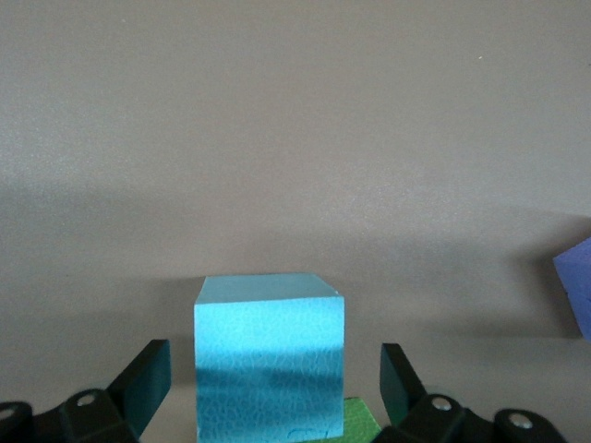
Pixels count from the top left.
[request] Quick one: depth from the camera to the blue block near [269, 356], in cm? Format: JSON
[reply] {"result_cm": 13.5}
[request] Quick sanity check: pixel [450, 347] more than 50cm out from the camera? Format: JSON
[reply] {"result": false}
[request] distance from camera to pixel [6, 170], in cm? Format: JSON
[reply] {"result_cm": 17.0}
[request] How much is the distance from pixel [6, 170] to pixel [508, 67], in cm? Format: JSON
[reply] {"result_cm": 28.3}
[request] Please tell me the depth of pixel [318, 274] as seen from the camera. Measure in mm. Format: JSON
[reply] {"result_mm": 201}
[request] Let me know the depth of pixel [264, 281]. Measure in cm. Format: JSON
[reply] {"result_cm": 17.7}
